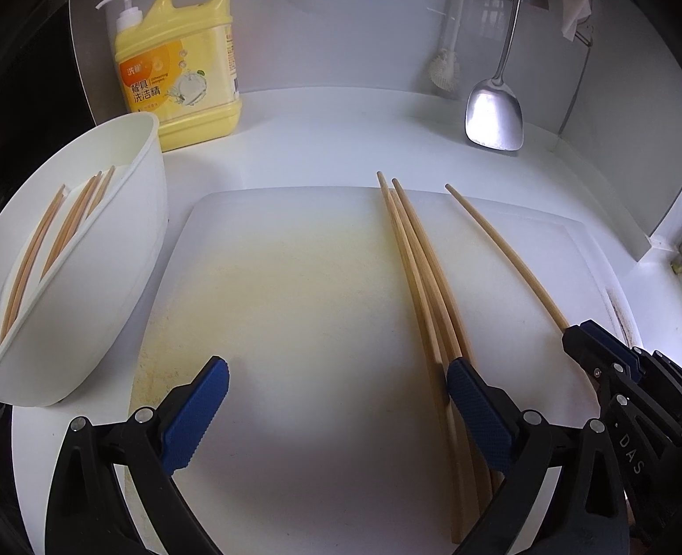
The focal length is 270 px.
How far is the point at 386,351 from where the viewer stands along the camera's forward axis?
0.406 feet

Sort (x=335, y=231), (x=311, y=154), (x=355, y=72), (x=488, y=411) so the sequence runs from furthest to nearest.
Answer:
(x=355, y=72), (x=311, y=154), (x=335, y=231), (x=488, y=411)

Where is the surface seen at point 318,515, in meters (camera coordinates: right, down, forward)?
(-0.009, 0.097, 0.079)

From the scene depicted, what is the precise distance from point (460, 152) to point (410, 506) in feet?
1.101

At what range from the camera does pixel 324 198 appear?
18.7 cm

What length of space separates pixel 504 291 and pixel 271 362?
0.141 m

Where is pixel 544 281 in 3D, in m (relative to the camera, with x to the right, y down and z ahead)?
(0.147, 0.002, 0.154)

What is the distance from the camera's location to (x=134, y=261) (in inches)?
4.80

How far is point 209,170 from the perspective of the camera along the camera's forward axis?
9.04 inches

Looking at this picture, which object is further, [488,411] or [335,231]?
[335,231]

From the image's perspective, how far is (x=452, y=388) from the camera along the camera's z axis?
10.1cm

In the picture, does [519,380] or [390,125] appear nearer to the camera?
[519,380]

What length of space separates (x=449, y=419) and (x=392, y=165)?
218 mm

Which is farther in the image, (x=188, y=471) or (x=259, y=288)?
(x=259, y=288)

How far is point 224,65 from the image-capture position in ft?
0.662

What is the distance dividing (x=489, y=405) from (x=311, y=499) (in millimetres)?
79

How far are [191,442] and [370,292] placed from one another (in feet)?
0.361

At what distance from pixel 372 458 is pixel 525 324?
11.5 cm

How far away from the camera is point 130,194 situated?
0.343 feet

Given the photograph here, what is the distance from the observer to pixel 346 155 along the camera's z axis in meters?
0.246

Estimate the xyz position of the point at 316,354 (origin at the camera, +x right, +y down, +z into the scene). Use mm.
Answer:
(-11, 36, 122)

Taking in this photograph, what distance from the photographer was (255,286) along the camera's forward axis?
142 millimetres

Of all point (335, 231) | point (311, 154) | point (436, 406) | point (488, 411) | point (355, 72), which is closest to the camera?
point (488, 411)
